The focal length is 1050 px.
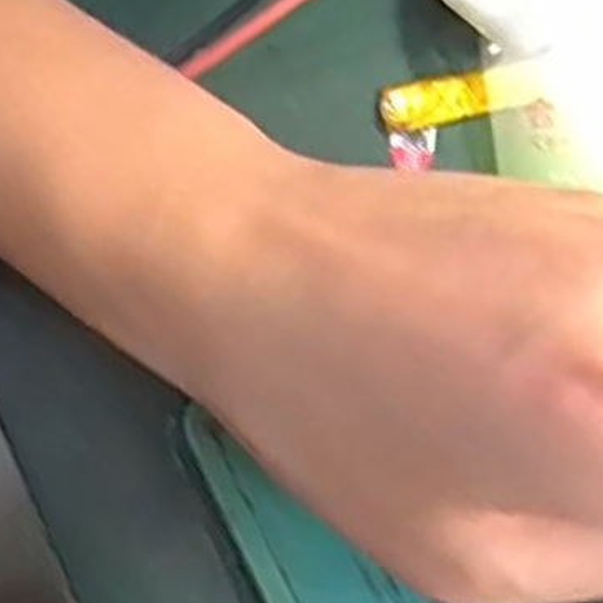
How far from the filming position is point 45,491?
241 millimetres

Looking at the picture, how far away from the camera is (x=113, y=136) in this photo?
200 mm

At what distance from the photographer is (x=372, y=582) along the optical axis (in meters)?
0.237

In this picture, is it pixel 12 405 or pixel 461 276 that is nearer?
pixel 461 276

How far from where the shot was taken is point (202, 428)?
0.782 ft

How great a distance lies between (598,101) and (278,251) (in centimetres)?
10.9

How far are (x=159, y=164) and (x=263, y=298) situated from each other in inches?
1.32

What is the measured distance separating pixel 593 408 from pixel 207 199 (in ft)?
0.252

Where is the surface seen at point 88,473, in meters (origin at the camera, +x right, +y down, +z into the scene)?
(-0.048, 0.038, 0.242)

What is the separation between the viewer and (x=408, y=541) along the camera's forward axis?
0.191 m

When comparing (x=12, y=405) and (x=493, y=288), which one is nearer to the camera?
(x=493, y=288)

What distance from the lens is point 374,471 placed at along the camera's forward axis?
0.185 m

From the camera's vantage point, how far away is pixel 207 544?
23.7 cm

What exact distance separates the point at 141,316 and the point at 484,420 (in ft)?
0.225

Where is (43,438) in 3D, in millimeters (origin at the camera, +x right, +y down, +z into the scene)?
(-59, 31, 242)

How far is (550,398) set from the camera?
167mm

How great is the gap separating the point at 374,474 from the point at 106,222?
66 mm

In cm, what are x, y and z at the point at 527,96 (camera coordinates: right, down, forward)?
(5.5, -5.0, 26.1)

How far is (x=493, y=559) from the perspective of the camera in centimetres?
18.9
